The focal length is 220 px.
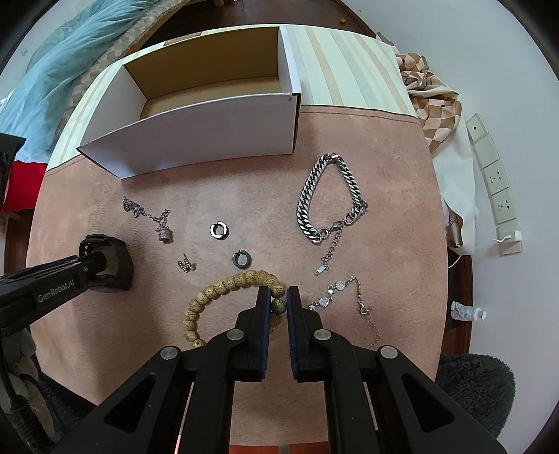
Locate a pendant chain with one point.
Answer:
[154,218]

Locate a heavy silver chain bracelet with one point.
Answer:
[307, 196]

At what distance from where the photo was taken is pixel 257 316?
90mm

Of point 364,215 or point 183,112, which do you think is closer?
point 183,112

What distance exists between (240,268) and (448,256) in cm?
68.9

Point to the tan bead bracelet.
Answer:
[224, 283]

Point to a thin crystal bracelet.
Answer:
(335, 290)

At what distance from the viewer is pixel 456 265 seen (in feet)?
1.775

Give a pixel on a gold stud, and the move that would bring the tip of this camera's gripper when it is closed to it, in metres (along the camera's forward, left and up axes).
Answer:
[185,264], offset (0.029, 0.074, 0.016)

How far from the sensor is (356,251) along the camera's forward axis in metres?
0.159

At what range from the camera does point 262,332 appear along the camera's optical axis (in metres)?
0.079

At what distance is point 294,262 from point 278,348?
0.066 meters

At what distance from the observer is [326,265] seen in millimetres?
157

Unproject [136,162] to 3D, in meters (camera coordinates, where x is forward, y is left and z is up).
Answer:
(0.153, 0.125, 0.066)

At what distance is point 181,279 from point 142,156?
0.356 feet

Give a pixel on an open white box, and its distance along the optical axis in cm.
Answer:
(196,140), 14.1 cm

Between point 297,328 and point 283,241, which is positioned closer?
point 297,328

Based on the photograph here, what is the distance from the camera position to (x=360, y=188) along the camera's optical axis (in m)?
0.169

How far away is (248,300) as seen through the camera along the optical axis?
0.153 m

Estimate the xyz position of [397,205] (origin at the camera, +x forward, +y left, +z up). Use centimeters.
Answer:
(16.6, -10.4, 2.8)

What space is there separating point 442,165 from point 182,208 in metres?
0.670

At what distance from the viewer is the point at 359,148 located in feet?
0.579
